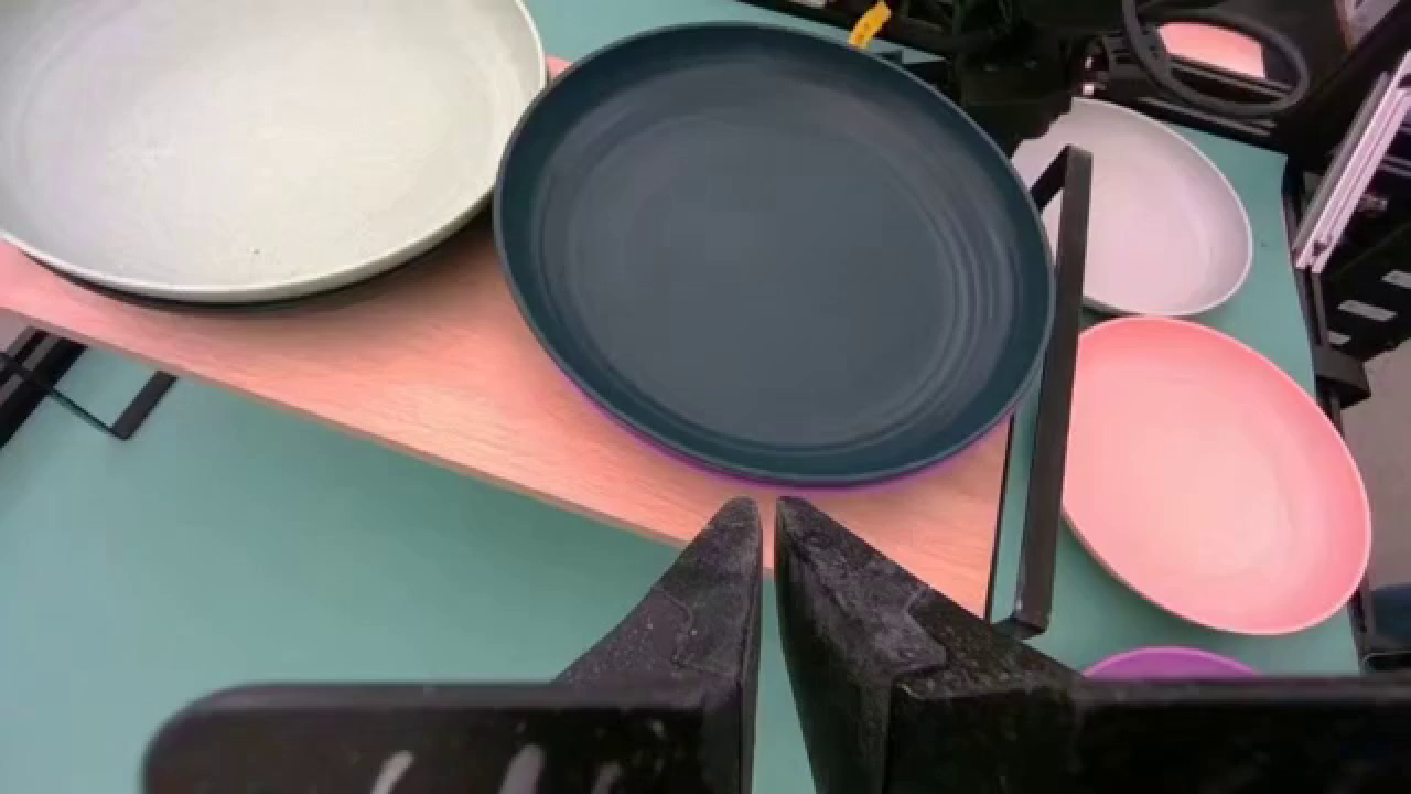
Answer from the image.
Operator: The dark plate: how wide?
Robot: approximately 19.8 cm
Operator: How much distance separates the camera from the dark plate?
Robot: approximately 28.2 cm
